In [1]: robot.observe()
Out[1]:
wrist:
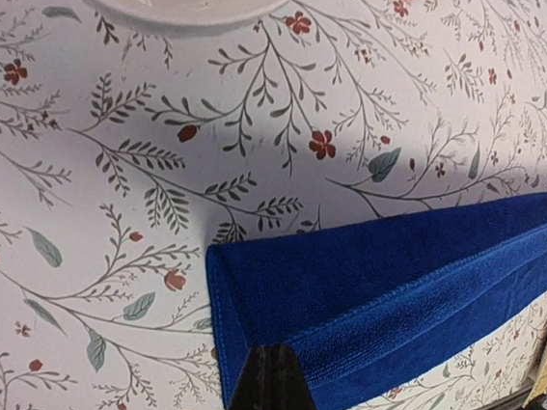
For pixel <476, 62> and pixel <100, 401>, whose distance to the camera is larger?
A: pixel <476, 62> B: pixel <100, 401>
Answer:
A
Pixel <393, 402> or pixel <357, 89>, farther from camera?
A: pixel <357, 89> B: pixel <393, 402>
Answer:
B
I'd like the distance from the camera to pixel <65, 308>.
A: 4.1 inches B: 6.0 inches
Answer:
B
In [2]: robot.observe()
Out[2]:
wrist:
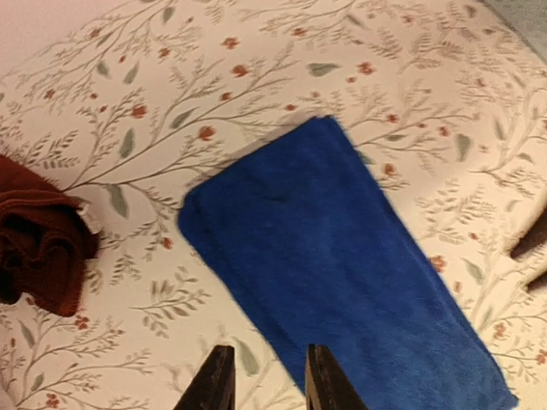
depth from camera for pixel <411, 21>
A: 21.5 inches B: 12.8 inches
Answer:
B
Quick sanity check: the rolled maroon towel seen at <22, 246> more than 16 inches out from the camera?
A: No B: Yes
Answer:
A
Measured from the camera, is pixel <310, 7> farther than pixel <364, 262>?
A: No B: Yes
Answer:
B
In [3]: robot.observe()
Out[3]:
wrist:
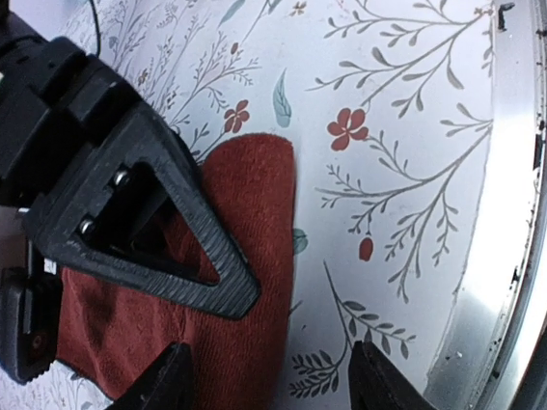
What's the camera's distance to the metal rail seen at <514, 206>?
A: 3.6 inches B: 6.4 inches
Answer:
A
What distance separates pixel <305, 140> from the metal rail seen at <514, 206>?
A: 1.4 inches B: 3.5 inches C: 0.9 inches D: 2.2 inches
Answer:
B
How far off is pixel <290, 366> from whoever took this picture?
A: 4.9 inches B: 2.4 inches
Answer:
A
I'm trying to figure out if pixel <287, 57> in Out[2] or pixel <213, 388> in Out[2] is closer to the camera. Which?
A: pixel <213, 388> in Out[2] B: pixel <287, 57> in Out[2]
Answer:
A
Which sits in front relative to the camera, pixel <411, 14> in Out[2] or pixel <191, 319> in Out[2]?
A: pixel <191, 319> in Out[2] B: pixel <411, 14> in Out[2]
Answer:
A
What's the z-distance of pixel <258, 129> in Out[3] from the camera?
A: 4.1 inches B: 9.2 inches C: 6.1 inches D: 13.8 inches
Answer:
C
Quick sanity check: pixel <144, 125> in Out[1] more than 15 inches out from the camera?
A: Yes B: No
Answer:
B
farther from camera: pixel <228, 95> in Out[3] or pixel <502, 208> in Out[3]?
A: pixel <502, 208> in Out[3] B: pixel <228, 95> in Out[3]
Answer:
B
